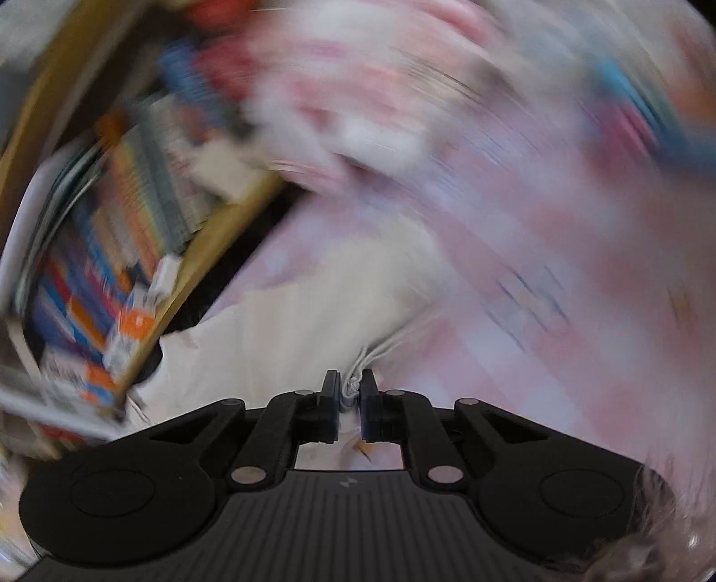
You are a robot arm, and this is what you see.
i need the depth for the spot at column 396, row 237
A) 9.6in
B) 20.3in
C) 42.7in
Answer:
A
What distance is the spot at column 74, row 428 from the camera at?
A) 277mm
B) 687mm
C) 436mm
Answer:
C
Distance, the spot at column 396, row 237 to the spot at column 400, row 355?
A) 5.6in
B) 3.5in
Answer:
B
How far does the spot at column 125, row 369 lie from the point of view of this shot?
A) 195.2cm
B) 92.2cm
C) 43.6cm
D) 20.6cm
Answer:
C
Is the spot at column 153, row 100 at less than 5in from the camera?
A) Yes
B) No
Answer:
B
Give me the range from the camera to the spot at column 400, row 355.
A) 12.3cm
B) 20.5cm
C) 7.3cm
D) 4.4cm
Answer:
B
